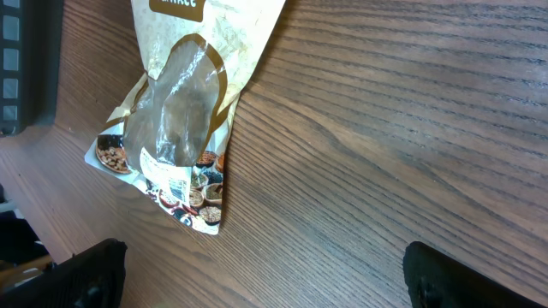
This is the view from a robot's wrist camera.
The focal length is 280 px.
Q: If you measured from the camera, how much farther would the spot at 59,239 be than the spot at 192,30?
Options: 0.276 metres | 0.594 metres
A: 0.276 metres
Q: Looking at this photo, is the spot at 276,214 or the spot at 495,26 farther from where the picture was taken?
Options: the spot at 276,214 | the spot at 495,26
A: the spot at 276,214
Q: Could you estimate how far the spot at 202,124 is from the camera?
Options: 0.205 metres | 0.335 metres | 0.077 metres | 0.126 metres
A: 0.205 metres
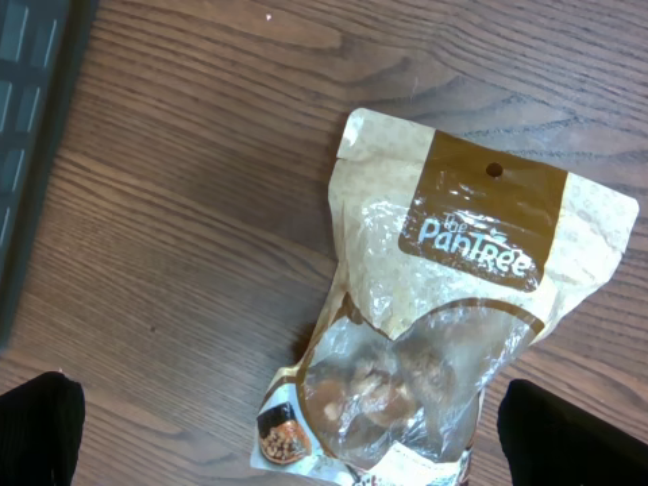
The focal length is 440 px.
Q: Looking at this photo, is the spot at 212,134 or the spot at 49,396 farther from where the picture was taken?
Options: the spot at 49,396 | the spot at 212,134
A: the spot at 212,134
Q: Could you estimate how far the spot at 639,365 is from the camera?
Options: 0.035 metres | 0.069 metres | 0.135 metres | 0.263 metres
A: 0.263 metres
